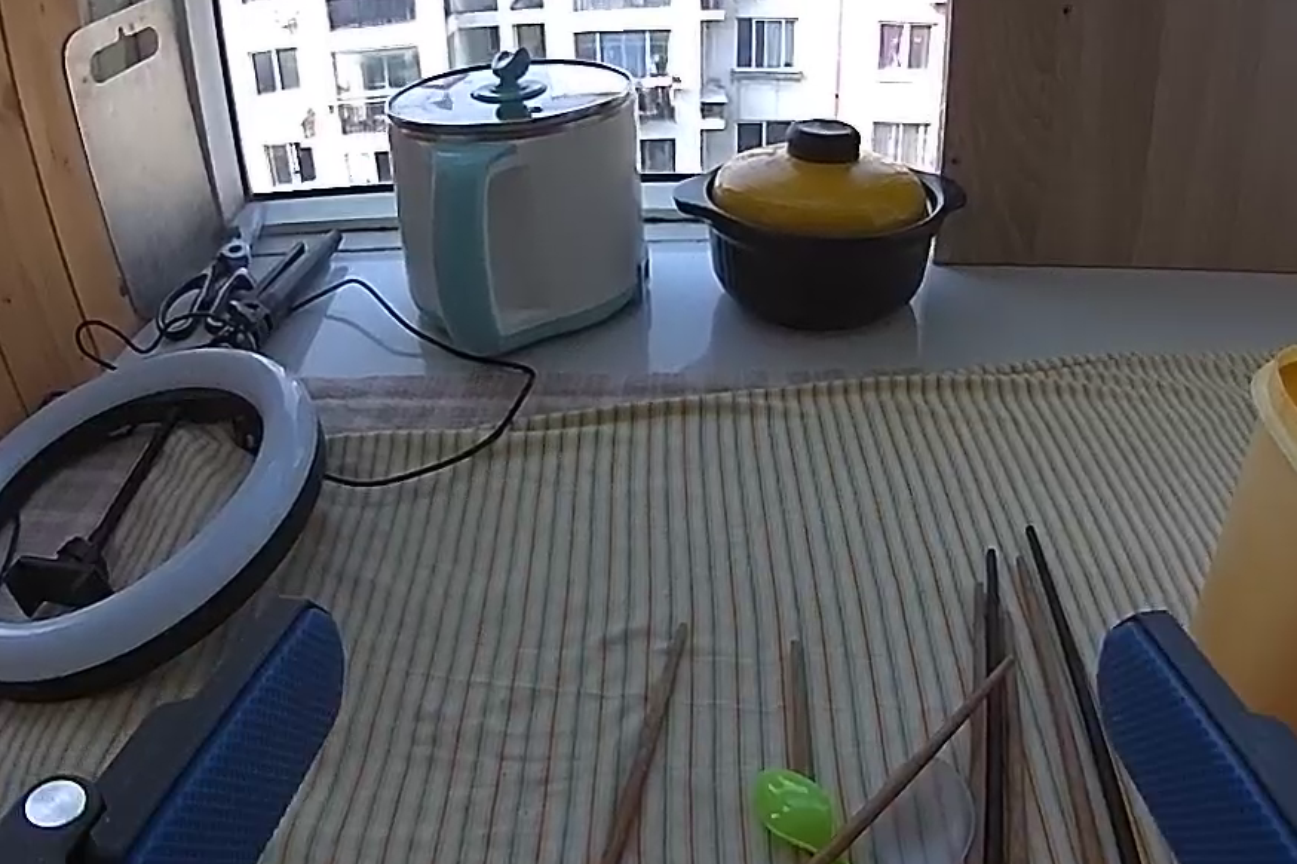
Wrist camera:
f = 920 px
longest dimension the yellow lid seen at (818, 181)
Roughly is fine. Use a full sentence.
Along its longest axis, the yellow lid seen at (818, 181) measures 139 mm.
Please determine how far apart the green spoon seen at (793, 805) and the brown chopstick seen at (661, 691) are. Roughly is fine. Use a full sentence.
The Euclidean distance from the green spoon seen at (793, 805) to the brown chopstick seen at (661, 691) measures 76 mm.
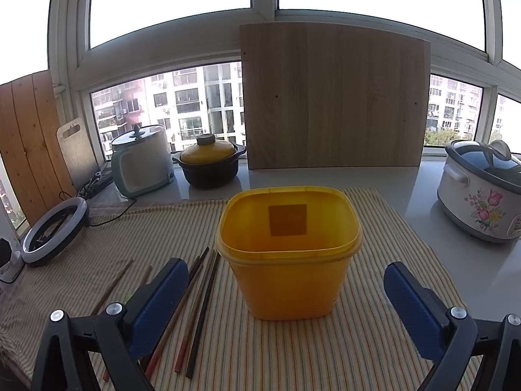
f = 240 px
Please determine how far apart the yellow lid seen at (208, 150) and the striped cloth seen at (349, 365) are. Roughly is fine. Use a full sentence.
The Euclidean distance from the yellow lid seen at (208, 150) to the striped cloth seen at (349, 365) measures 529 mm.
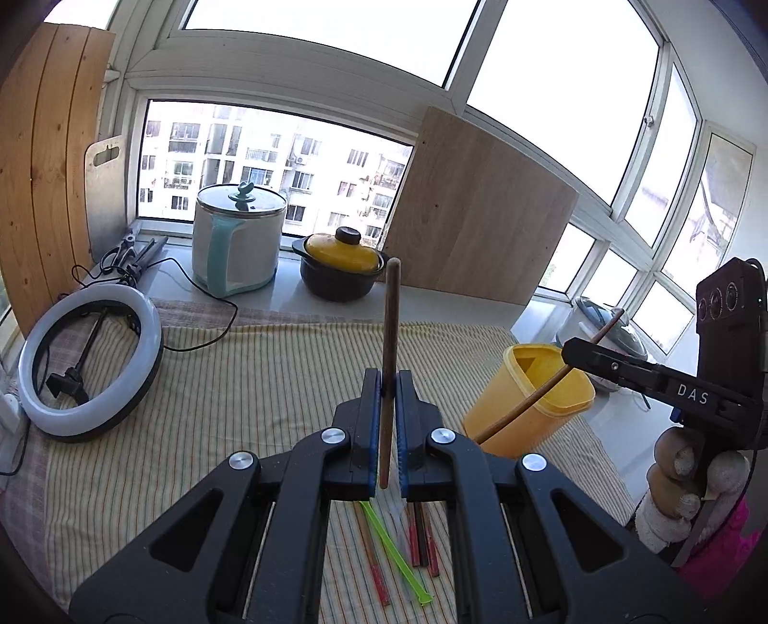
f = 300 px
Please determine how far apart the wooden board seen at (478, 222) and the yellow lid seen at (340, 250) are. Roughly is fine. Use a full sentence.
The Euclidean distance from the wooden board seen at (478, 222) to the yellow lid seen at (340, 250) measures 357 mm.
